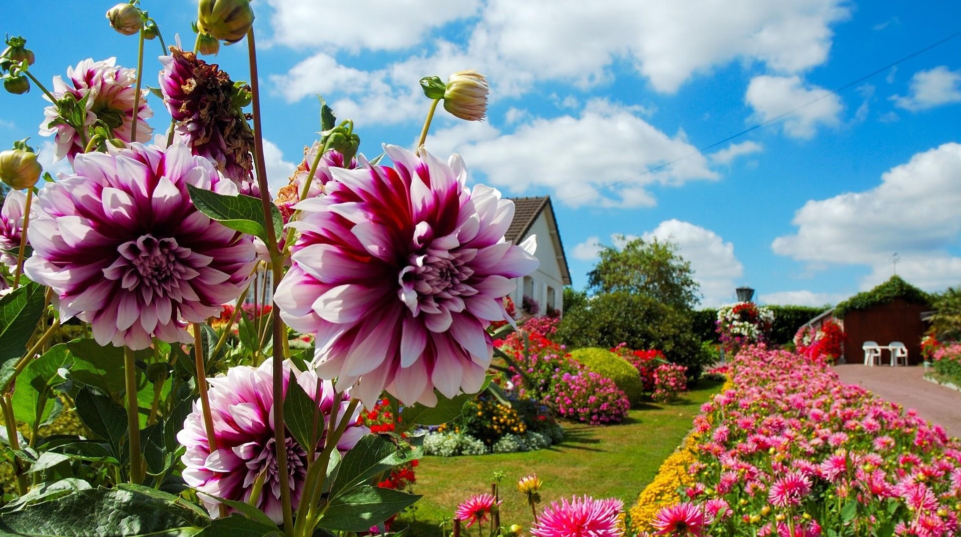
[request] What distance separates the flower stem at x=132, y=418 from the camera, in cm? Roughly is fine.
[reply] Its depth is about 73 centimetres.
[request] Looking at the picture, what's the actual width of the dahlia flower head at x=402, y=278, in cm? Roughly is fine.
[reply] Just about 20 centimetres.
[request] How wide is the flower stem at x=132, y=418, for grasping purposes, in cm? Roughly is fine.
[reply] 1 centimetre or so.
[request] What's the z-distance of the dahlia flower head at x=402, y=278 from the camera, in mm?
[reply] Looks like 694 millimetres.
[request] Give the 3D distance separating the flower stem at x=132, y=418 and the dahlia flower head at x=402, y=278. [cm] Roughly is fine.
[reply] Around 28 centimetres.
